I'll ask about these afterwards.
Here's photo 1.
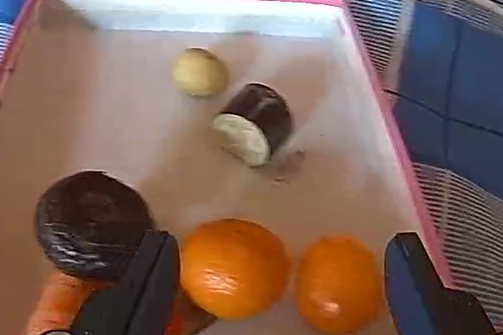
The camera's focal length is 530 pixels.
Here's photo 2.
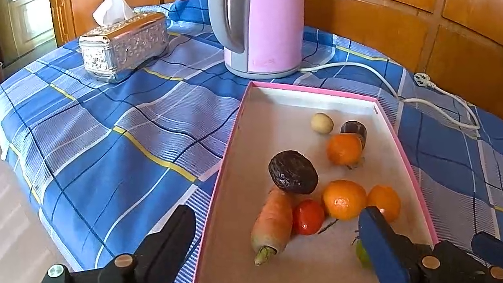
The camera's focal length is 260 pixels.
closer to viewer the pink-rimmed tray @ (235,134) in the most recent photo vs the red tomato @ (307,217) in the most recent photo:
red tomato
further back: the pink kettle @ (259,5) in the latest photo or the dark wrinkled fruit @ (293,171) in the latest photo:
pink kettle
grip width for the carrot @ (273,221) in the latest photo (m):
0.029
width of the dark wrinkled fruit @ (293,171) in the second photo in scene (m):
0.044
